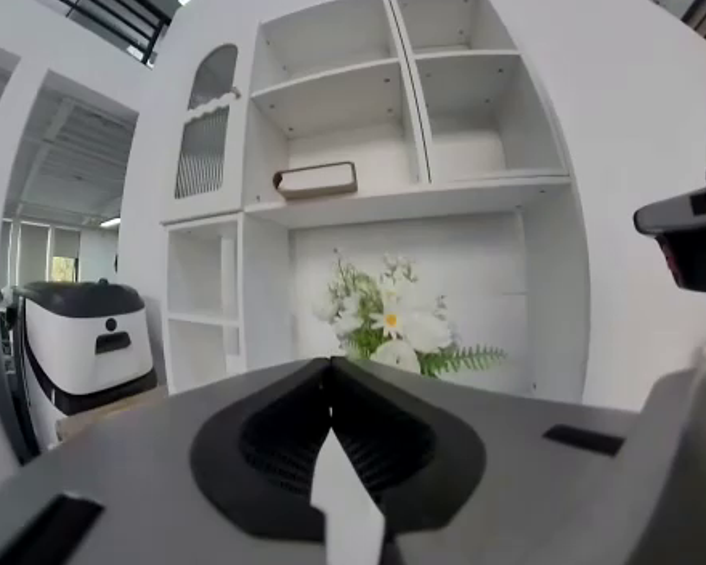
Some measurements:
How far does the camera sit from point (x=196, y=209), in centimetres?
Approx. 49.7 centimetres
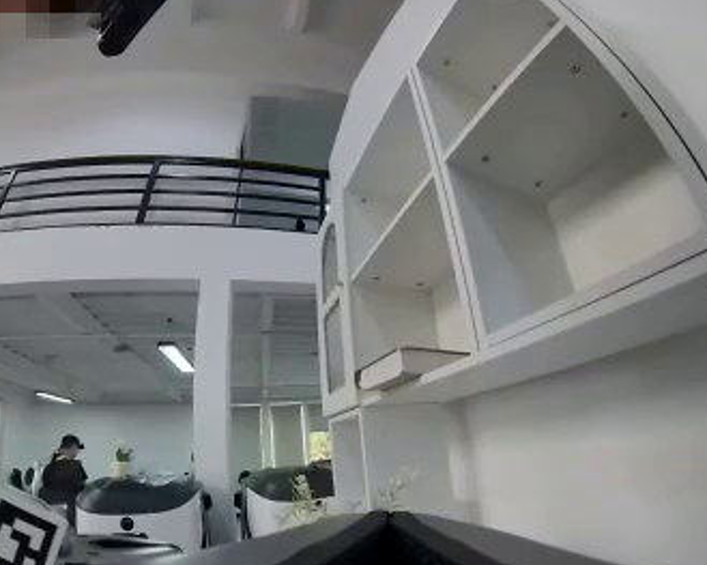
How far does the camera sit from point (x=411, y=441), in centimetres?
Approx. 67.3 centimetres
